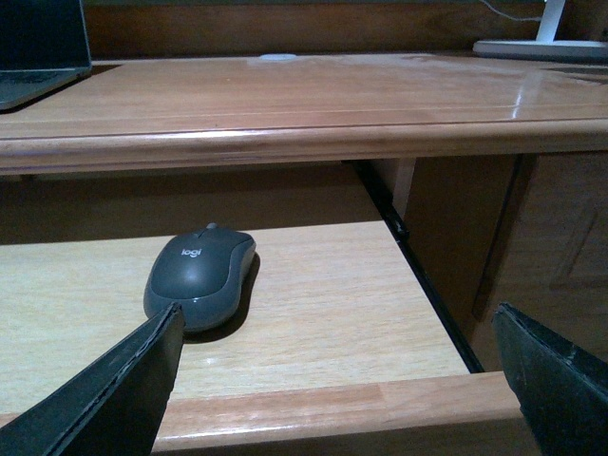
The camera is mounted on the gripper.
the mouse at pixel [201, 275] horizontal side vs hand:
left
the mouse at pixel [201, 275] along-axis distance ahead of gripper:
8.8 centimeters
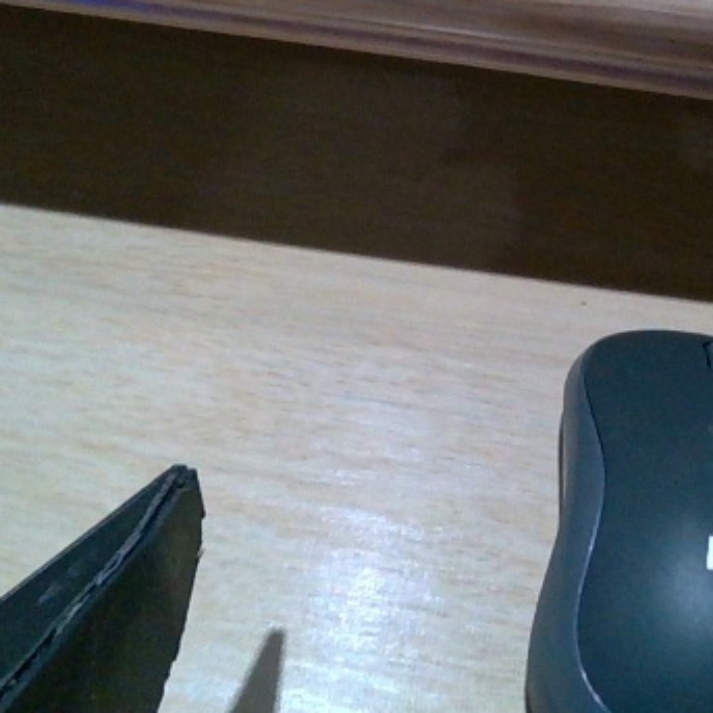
the mouse at pixel [707, 574] horizontal side vs hand:
right
the mouse at pixel [707, 574] along-axis distance ahead of gripper:
1.1 centimeters
